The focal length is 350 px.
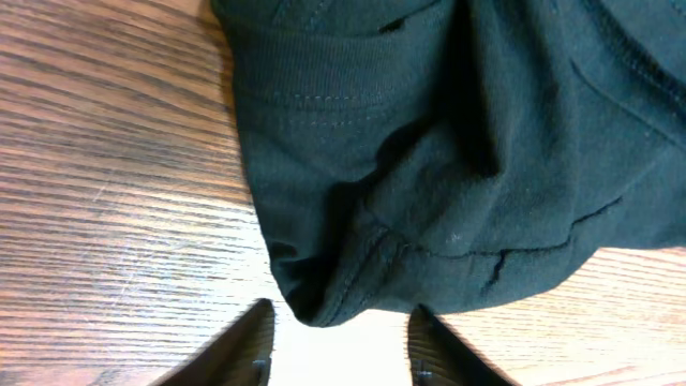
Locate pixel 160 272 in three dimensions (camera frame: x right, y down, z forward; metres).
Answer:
(-0.063, 0.027, 0.119)

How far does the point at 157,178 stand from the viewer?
10.7cm

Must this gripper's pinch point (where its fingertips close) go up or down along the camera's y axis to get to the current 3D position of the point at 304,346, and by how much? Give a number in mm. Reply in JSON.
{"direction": "down", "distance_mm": 31}

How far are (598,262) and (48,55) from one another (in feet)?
0.758

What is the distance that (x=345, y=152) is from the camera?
108 mm

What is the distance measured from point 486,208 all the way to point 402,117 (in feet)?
0.137

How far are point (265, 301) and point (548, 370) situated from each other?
0.189m

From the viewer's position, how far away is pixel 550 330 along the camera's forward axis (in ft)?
0.603

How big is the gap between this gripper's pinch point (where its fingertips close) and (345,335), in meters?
0.061

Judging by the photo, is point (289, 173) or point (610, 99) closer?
point (289, 173)

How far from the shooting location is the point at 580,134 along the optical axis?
128 mm

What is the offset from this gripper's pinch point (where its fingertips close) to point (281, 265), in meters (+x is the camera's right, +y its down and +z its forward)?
(-0.021, -0.009, 0.024)

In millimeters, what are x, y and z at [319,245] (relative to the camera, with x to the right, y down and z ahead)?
(-8, 17, 116)

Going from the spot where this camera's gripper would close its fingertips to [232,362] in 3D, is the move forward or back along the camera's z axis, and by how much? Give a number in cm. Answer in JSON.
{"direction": "back", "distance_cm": 3.4}

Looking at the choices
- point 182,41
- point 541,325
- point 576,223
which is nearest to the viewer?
point 182,41

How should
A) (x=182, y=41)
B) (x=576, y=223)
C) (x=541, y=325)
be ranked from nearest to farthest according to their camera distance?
(x=182, y=41) < (x=576, y=223) < (x=541, y=325)

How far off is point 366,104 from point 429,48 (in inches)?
1.02

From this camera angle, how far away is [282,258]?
0.117m

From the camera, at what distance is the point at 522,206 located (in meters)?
0.124

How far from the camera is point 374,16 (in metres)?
0.099

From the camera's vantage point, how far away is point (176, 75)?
98 millimetres

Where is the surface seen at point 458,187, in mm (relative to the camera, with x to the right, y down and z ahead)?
(37, -2, 112)

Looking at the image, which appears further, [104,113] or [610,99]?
[610,99]

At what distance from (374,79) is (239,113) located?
0.041m

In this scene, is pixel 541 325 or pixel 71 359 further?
pixel 541 325

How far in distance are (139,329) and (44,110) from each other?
79 mm

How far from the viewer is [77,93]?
0.094 m
